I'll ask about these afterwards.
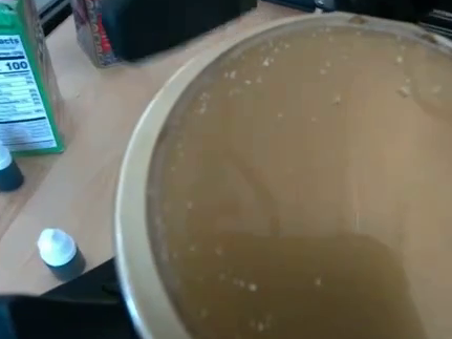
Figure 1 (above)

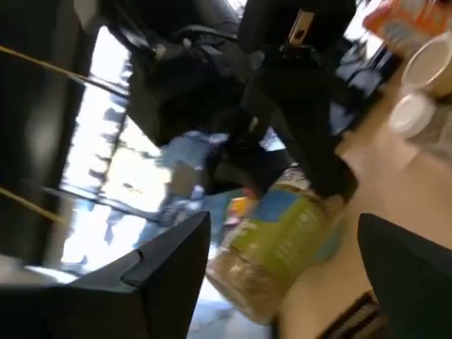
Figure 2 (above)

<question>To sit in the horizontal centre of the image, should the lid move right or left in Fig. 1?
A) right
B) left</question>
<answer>A</answer>
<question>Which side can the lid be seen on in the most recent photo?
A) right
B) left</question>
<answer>A</answer>
